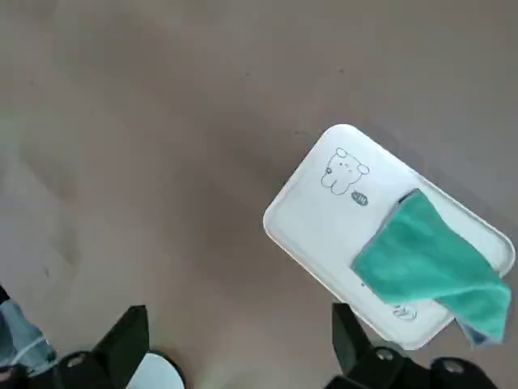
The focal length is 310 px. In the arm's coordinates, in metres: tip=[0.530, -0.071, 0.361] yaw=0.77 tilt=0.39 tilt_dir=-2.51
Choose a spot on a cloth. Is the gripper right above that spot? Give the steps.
Cloth: pixel (428, 267)
Where the gripper would land: (341, 216)
Offset right in the picture: about 0.118 m
Offset up in the picture: about -0.059 m
Picture right, in the arm's axes = (cos(yaw), sin(yaw)) = (cos(0.77), sin(0.77)) = (0.718, 0.696)
Picture up, in the arm's axes = (-sin(yaw), cos(yaw)) = (-0.696, 0.718)
Move = offset right * picture right + offset up * picture up = 0.118 * (0.718, 0.696) + (-0.059) * (-0.696, 0.718) = (0.126, 0.040) m
Goal = tip + move = (0.530, -0.071) + (0.126, 0.040) = (0.656, -0.031) m
Length of the move = sqrt(0.126^2 + 0.040^2) = 0.132 m
Lined up (within 0.02 m)? 0.132 >= 0.02, so no
